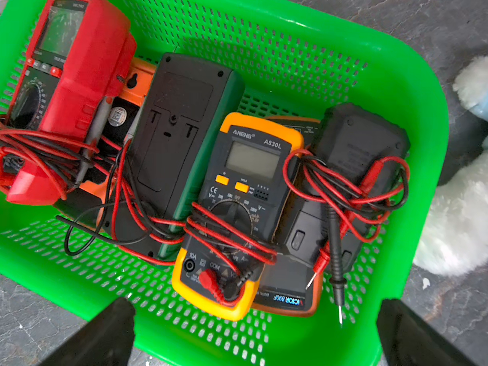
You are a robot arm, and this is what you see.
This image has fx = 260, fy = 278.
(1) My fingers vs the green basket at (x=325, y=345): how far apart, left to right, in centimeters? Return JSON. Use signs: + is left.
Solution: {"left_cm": -5}
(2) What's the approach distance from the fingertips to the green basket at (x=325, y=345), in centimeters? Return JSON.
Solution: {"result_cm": 6}
